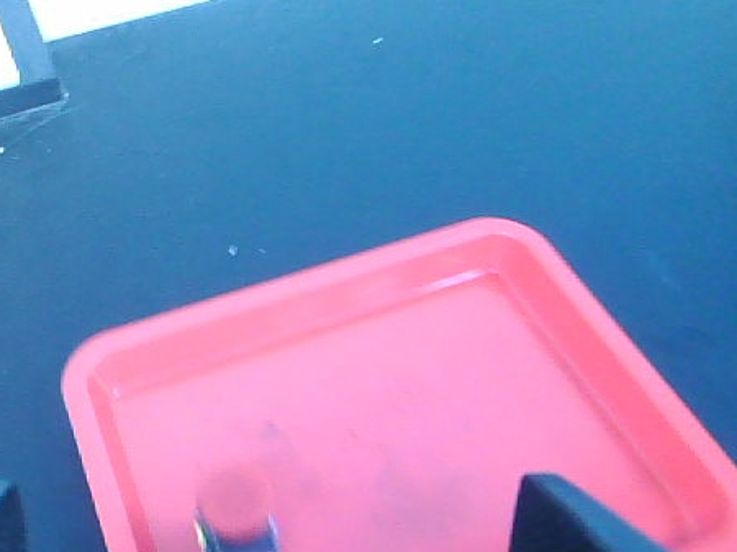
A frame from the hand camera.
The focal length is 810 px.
How much approach distance remains between the fingertips and the shallow red plastic tray? Give it in centimetres. Use a full sentence. Answer: Along the gripper's pointing direction, the shallow red plastic tray lies ahead of the fingertips by 36.3 centimetres.
To center the gripper on the shallow red plastic tray, go left or right? Use a full sentence. Answer: Compared with the jaws, the shallow red plastic tray is off to the right.
